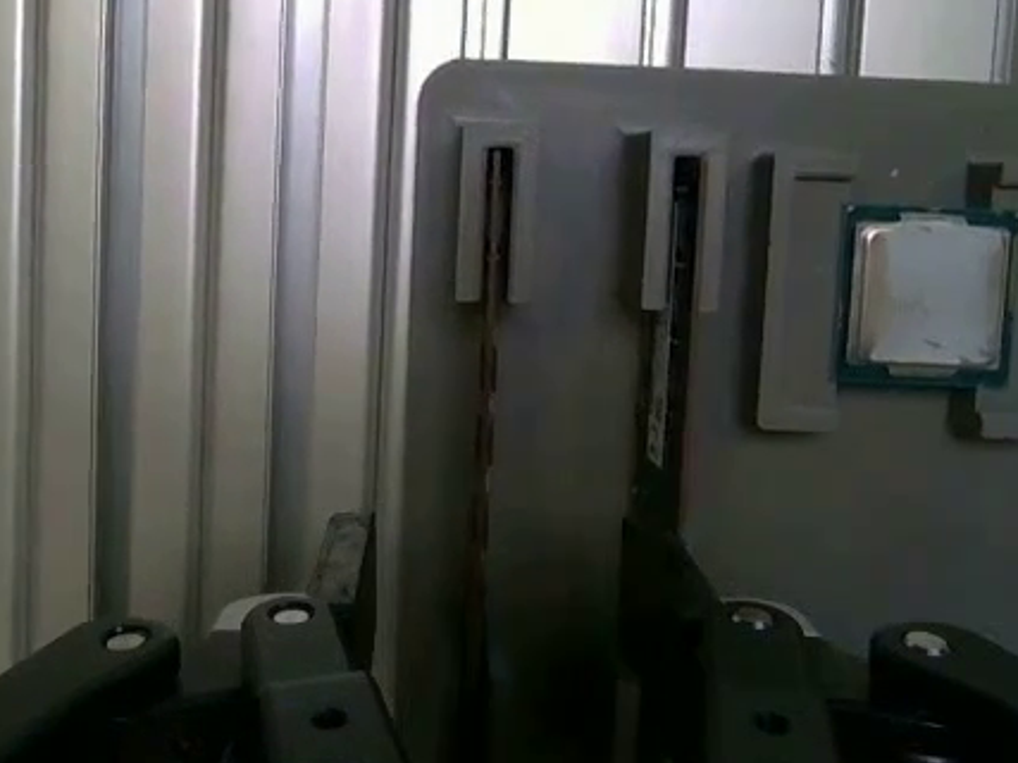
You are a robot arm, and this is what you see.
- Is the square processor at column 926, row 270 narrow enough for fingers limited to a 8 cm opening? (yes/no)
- Yes
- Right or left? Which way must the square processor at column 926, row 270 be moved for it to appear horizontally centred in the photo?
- Left
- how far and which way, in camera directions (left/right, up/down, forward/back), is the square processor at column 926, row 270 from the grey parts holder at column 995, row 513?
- Left by 2.4 cm, up by 5.4 cm, back by 1.6 cm
